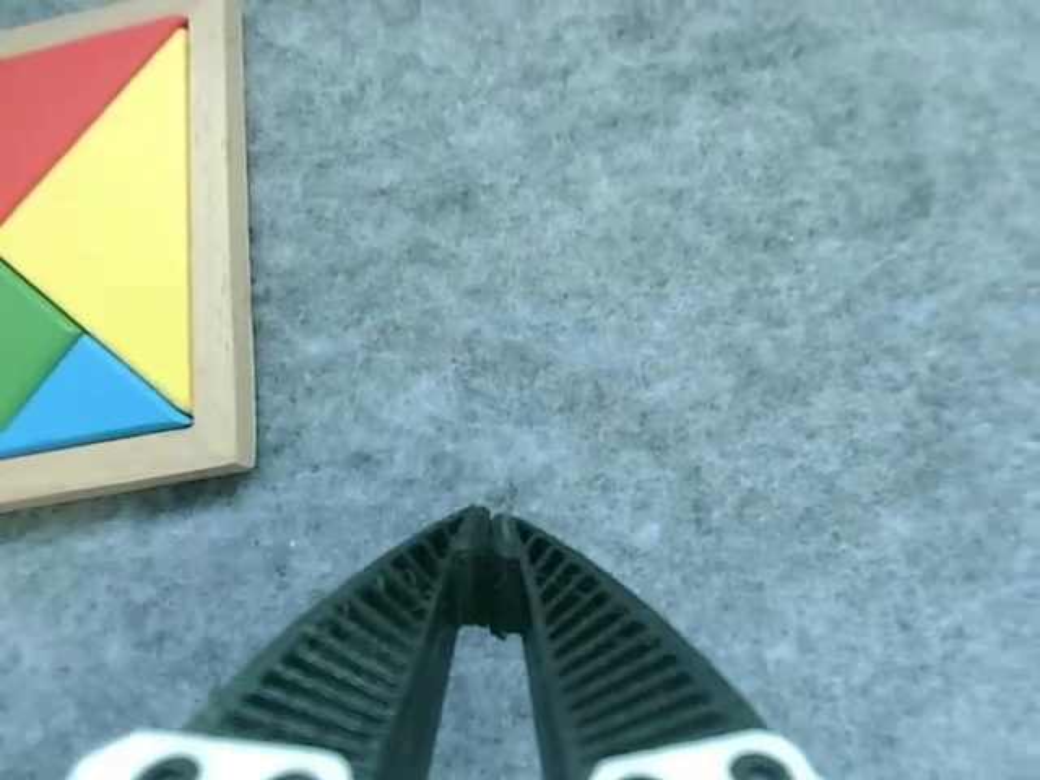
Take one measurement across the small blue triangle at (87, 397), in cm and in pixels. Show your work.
Real span ≈ 2.3 cm
Edge pixels: (78, 339), (95, 440)
Apparent span = √((95 - 78)² + (440 - 339)²) = 102 px
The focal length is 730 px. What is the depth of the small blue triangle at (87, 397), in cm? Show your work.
Depth = focal length × real span / apparent span = 730 × 2.3 / 102 = 16.5 cm
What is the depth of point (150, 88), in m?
0.17
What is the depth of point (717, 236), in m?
0.15
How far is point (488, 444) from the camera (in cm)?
14.9
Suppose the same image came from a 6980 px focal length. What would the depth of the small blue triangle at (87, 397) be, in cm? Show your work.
Depth = focal length × real span / apparent span = 6980 × 2.3 / 102 = 157.4 cm
